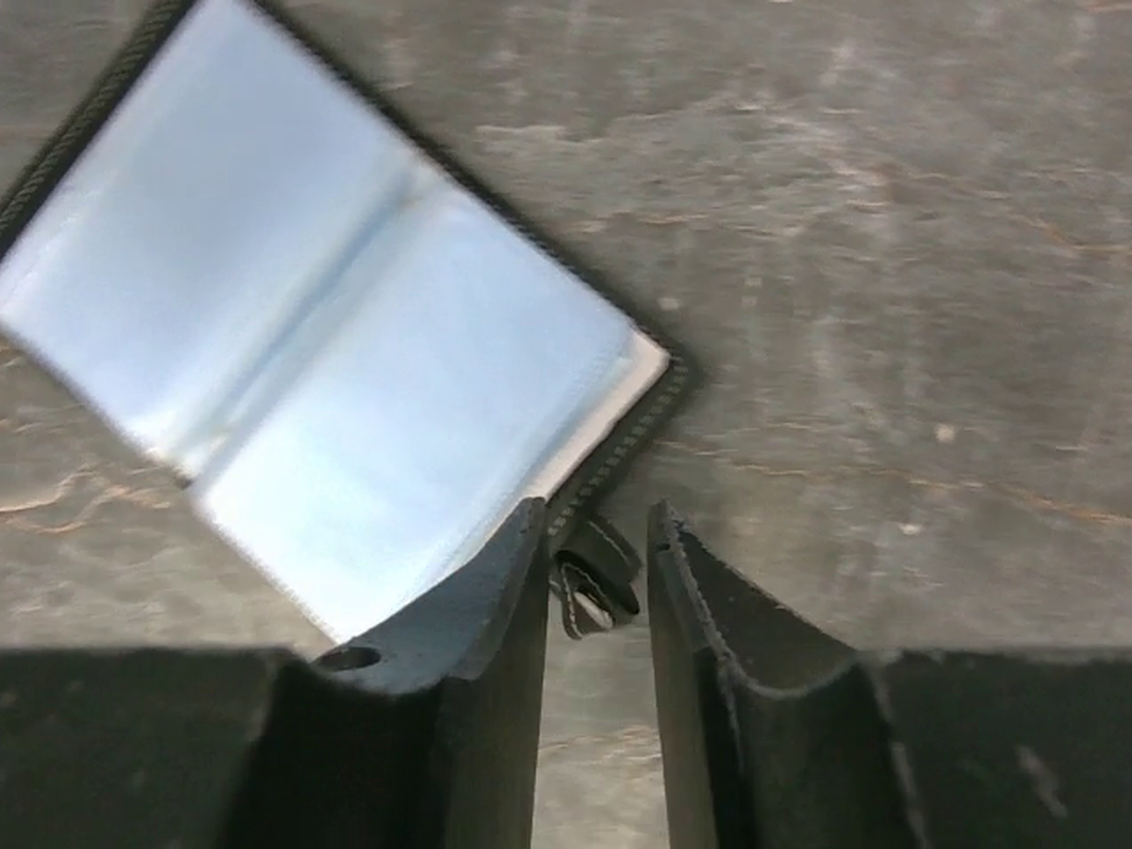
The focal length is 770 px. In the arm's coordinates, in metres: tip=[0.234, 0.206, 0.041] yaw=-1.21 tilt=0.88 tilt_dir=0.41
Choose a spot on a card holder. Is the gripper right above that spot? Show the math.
Card holder: pixel (299, 308)
Spot straight below the gripper: (607, 496)
Error right in the picture ~ -0.072 m
Error up in the picture ~ 0.044 m
Picture right, in the arm's axes = (cos(yaw), sin(yaw)) = (cos(-1.21), sin(-1.21)) = (0.353, -0.936)
Picture up, in the arm's axes = (-sin(yaw), cos(yaw)) = (0.936, 0.353)
Move = error right * picture right + error up * picture up = -0.072 * (0.353, -0.936) + 0.044 * (0.936, 0.353) = (0.016, 0.083) m
Target = tip + move = (0.234, 0.206) + (0.016, 0.083) = (0.250, 0.289) m
Length of the move = sqrt(0.016**2 + 0.083**2) = 0.085 m
Lined up (within 0.02 m)? 0.085 >= 0.02, so no
